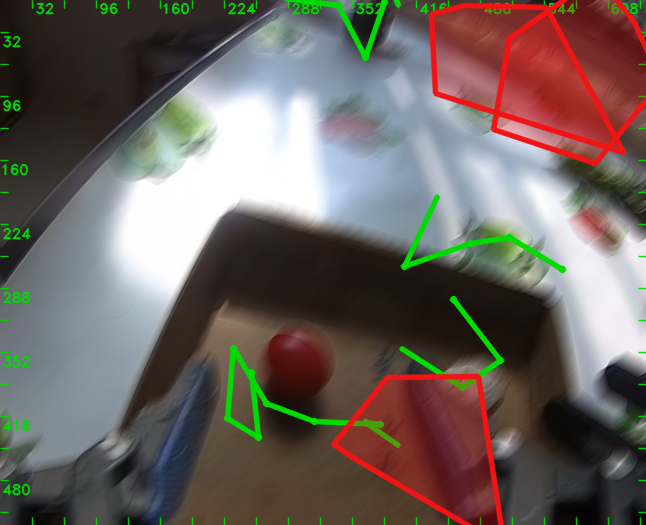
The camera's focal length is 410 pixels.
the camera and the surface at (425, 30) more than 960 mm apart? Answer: No
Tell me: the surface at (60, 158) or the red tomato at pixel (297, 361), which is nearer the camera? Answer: The red tomato at pixel (297, 361)
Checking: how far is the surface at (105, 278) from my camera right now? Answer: 205 mm
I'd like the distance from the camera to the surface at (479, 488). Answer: 67 mm
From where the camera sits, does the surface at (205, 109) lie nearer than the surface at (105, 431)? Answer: No
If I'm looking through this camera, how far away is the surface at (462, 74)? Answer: 512 mm
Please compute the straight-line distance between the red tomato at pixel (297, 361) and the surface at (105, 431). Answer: 98 mm
